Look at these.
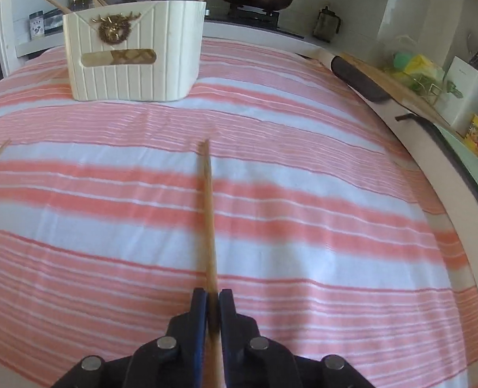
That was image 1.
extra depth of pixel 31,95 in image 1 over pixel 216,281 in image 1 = 5.1 in
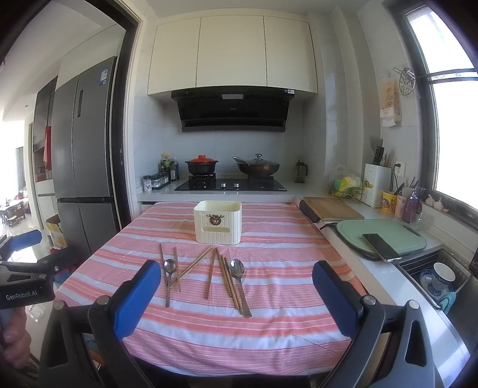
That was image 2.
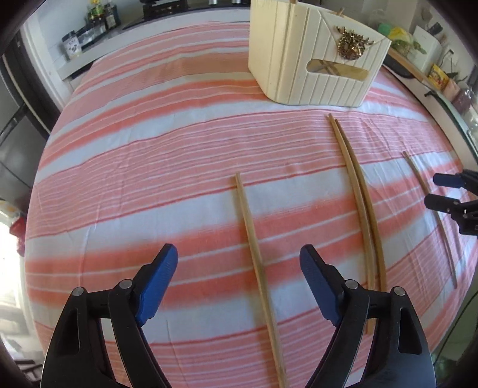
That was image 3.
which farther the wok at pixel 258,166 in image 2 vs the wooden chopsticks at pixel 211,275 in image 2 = the wok
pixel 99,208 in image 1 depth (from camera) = 5.7 in
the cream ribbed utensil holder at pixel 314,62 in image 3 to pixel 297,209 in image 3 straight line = 6.0 in
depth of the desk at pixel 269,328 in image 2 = 11.9 in
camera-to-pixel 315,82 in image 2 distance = 40.6 in
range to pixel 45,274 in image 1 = 4.1 in
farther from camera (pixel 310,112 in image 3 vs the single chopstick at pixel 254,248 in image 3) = pixel 310,112 in image 3
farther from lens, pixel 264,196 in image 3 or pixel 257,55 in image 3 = pixel 257,55 in image 3
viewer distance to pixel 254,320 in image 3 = 4.2 in
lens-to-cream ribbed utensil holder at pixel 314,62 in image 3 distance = 5.6 in
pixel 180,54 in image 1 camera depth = 9.0 in
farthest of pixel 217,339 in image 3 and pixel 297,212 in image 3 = pixel 297,212 in image 3
